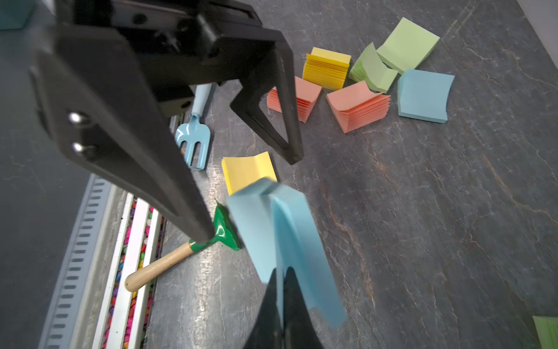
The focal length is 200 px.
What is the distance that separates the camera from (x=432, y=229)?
0.28 m

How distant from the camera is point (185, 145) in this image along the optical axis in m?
0.34

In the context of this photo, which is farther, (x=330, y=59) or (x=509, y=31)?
(x=509, y=31)

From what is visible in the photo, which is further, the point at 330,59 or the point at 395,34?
the point at 395,34

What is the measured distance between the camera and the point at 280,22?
0.43 metres

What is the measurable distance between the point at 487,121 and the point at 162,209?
48.7 centimetres

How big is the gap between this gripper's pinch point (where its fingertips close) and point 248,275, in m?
0.20

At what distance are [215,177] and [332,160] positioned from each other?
19.6 centimetres

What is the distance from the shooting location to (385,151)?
0.33 m

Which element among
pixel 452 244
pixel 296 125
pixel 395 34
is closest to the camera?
pixel 296 125

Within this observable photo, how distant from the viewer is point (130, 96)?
0.07 m

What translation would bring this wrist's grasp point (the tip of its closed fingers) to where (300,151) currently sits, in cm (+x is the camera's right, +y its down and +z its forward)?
(1.5, -6.3, 5.2)

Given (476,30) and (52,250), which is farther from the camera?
(476,30)

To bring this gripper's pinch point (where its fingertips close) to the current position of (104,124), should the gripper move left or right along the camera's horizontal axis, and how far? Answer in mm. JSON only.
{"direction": "left", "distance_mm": 63}

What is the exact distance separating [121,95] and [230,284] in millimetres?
267

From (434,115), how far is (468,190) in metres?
0.12

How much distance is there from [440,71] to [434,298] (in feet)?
1.20

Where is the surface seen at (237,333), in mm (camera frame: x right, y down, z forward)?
(-55, 198, 252)

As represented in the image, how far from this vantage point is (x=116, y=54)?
6.7 cm

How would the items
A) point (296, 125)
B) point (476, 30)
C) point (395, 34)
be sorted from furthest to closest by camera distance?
point (476, 30) > point (395, 34) > point (296, 125)

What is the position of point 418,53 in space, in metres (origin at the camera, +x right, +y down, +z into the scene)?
(0.252, -0.198, 0.357)

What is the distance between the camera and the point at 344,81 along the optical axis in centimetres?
37.3

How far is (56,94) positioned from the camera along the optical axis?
0.225ft

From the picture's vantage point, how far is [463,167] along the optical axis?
31.1 centimetres

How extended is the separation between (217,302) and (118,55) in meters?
0.28

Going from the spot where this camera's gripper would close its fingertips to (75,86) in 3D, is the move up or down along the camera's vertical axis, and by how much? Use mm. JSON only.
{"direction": "up", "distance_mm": 75}

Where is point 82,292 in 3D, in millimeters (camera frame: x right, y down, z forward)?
(-279, 161, 275)
